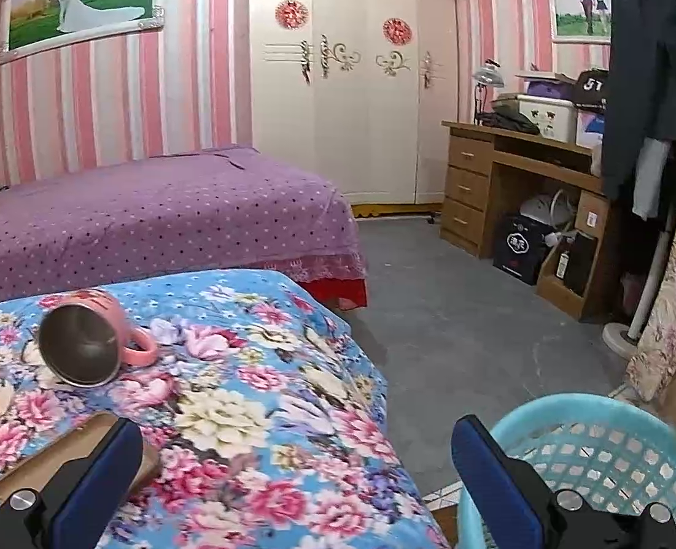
Q: Give the 3D distance separating the pink mug near (93, 340) and the floral blanket near (295, 392). Measure in cm.
A: 19.5 centimetres.
Q: Measure the point at (41, 106) to the point at (90, 409), straight line. Measure in cm.
A: 298.8 centimetres.
Q: how far away is the floral blanket near (295, 392) from the camera in this shot
Measure in cm.
A: 27.1 centimetres.
